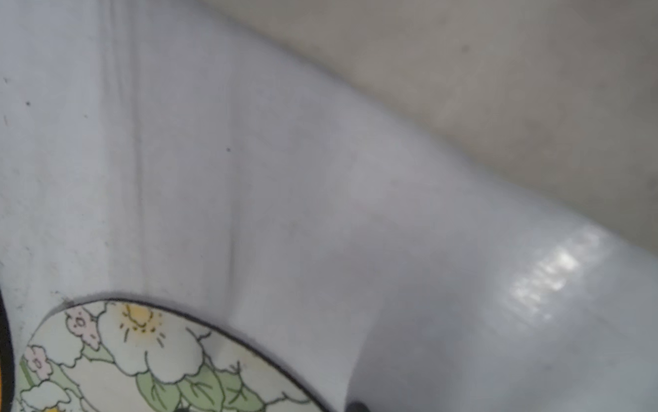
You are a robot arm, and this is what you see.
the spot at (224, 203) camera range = 0.087m.
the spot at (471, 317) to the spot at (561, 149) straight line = 0.037m.
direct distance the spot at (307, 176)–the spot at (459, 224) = 0.034m.
